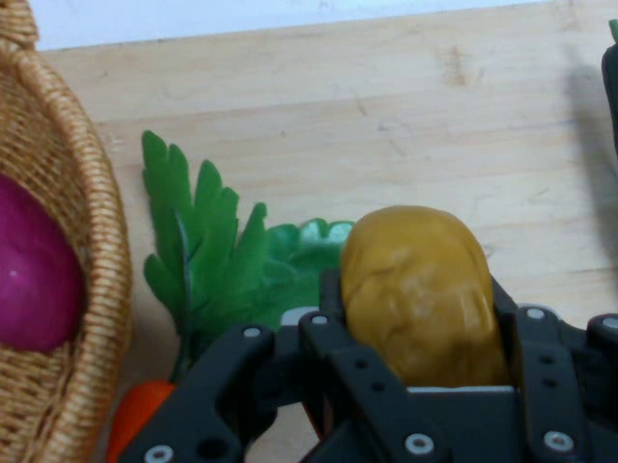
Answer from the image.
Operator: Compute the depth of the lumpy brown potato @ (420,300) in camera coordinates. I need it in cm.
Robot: 14.9 cm
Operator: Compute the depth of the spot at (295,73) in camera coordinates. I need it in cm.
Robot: 29.4 cm
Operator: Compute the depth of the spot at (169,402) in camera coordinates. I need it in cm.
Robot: 11.4 cm
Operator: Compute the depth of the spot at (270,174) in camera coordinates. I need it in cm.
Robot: 27.6 cm
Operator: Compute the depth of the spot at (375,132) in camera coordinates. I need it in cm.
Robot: 28.2 cm
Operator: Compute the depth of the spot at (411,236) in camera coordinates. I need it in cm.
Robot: 16.3 cm
